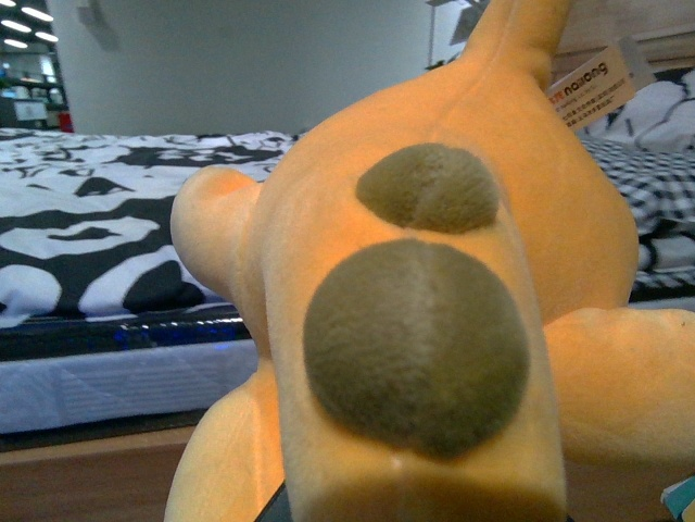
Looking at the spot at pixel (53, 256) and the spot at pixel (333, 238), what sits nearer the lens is the spot at pixel (333, 238).
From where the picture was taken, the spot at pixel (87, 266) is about 325 mm away.
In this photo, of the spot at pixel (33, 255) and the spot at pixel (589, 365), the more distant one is the spot at pixel (33, 255).
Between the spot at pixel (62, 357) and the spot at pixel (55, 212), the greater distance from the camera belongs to the spot at pixel (55, 212).
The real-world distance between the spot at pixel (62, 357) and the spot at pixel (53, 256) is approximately 108 mm.
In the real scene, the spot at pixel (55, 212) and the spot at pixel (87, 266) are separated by 179 mm, point to point.
